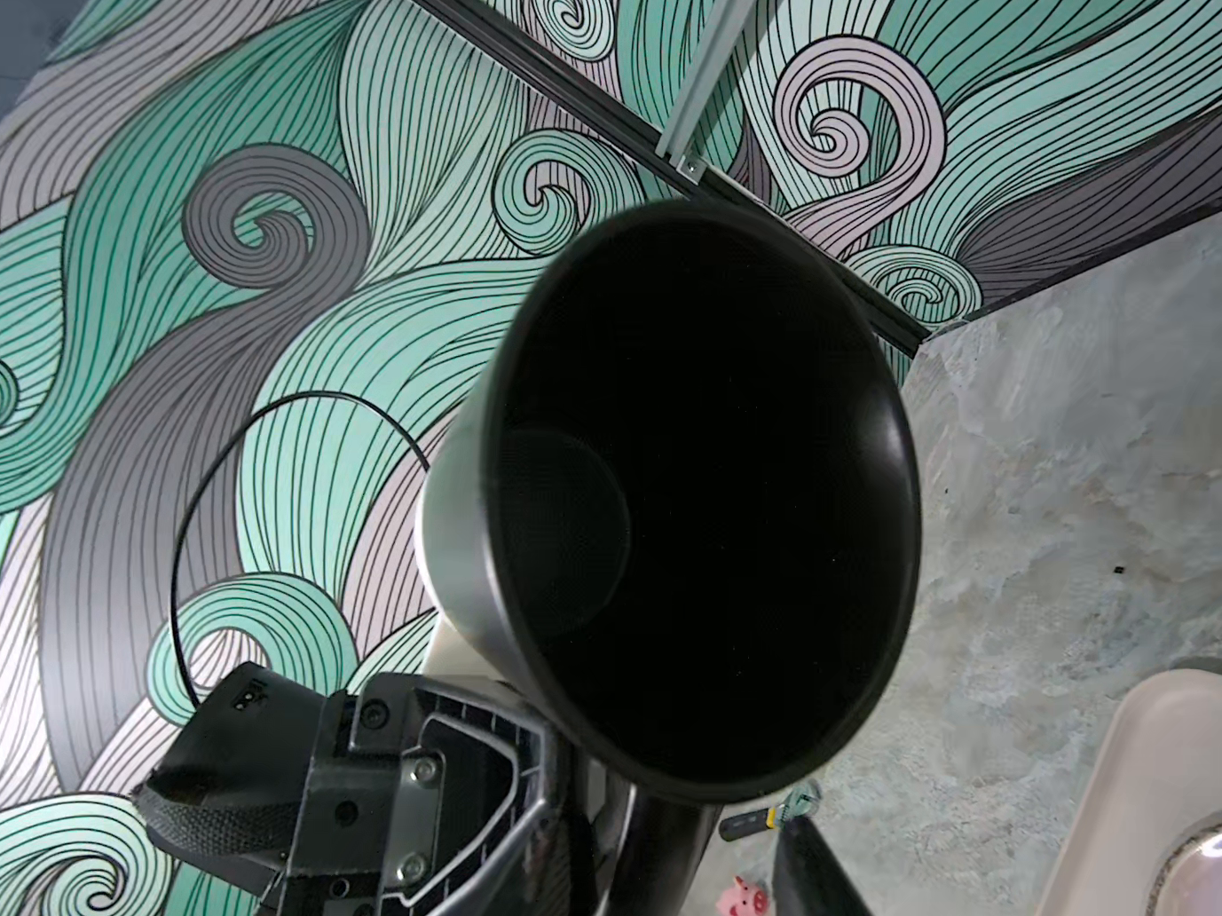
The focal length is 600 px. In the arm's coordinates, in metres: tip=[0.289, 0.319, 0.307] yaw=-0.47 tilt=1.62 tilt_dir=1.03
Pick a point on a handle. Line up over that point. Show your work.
Handle: at (641, 888)
Spot straight below the gripper: (663, 849)
Error right in the image ≈ -0.011 m
Error up in the image ≈ 0.001 m
Image right, in the arm's axes = (cos(yaw), sin(yaw)) = (cos(-0.47), sin(-0.47)) = (0.892, -0.453)
Image up, in the arm's axes = (-sin(yaw), cos(yaw)) = (0.453, 0.892)
Move = error right × image right + error up × image up = -0.011 × (0.892, -0.453) + 0.001 × (0.453, 0.892) = (-0.009, 0.006) m
Goal = tip + move = (0.289, 0.319) + (-0.009, 0.006) = (0.280, 0.325) m
Length of the move = √((-0.009)² + 0.006²) = 0.011 m
Already lined up (within 0.02 m)? 0.011 < 0.02, so yes
